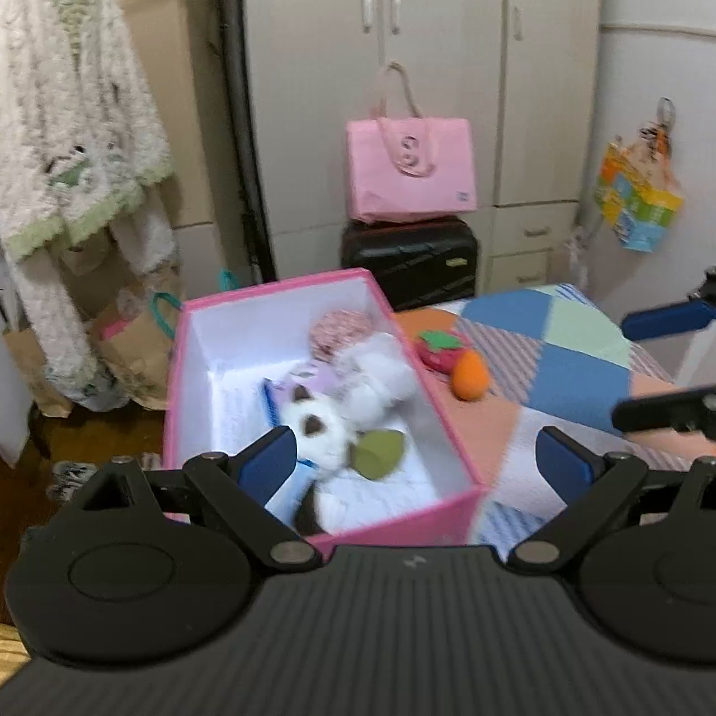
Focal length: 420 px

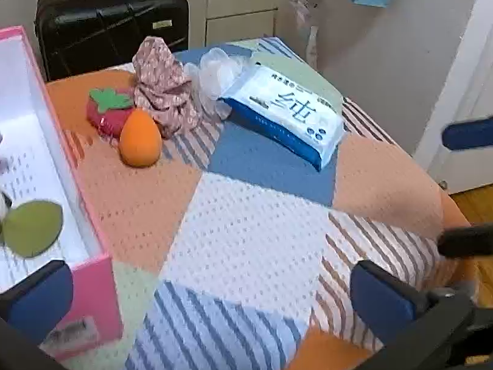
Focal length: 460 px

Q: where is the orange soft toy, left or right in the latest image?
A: left
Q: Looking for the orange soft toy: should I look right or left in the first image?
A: right
